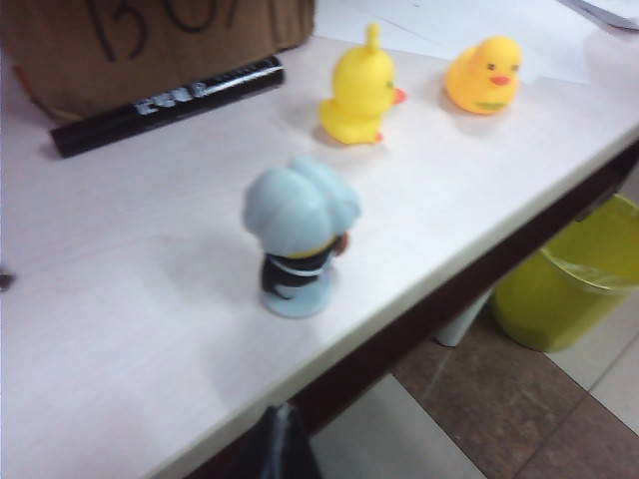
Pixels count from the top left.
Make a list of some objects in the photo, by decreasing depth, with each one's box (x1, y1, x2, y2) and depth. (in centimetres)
- white paper sheet: [315, 0, 597, 84]; 36.3 cm
- yellow toy duck: [444, 36, 521, 115]; 27.4 cm
- black marker: [50, 56, 284, 158]; 25.5 cm
- brown cardboard box: [0, 0, 315, 122]; 23.8 cm
- yellow toy duck: [319, 24, 405, 145]; 23.5 cm
- light blue figurine: [244, 157, 360, 317]; 14.5 cm

